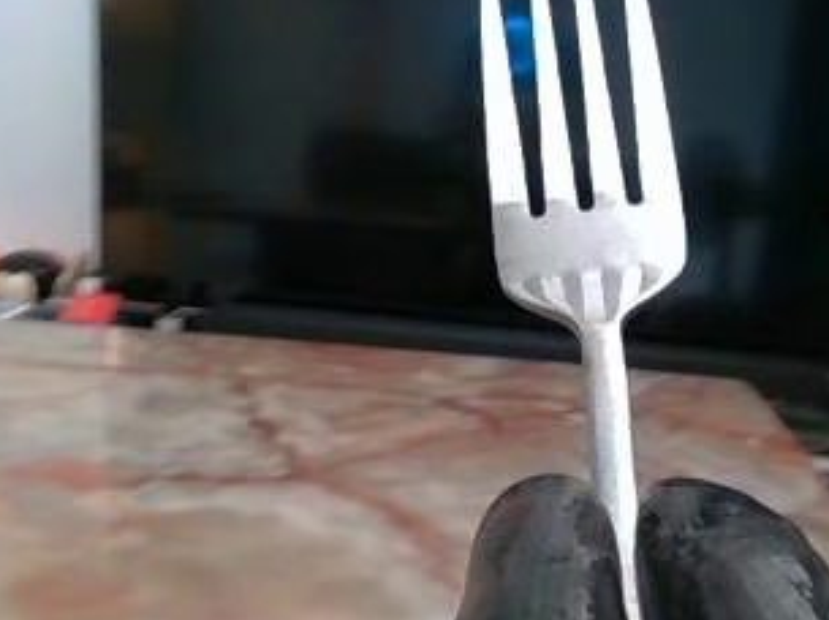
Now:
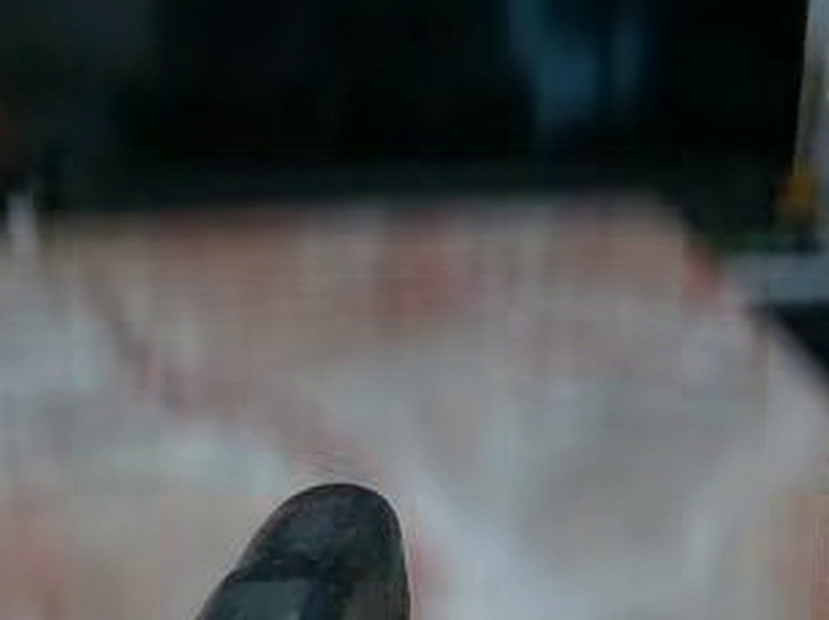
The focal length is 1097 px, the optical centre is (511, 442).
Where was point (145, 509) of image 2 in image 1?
[257, 554]
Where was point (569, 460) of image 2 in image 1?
hidden
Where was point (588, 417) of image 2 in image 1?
hidden
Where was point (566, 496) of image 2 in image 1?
hidden
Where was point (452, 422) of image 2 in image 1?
hidden
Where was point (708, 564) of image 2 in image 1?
out of view
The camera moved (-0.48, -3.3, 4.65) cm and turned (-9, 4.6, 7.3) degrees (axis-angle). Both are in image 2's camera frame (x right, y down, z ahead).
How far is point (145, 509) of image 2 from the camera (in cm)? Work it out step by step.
Match in image 1: (257, 554)
Lens distortion: small
With the camera's turn undone = (257, 554) rotated by (9, -4.6, -7.3) degrees = (170, 420)
Shift in y = 420 - 509 = -89 px
Pixels from centre = 420 - 442 = -22 px
Depth = (focal length · move down - pixels from centre · move ahead) / shift = (1097 · (-3.3) - (-22) · 4.65) / (-89) = (-3620.1 - (-102.3)) / (-89) = -3517.8 / (-89) = 39.5 cm
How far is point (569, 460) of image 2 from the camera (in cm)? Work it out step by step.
Match in image 1: hidden, so can't triangulate
Estimated depth ≈ 42.4 cm
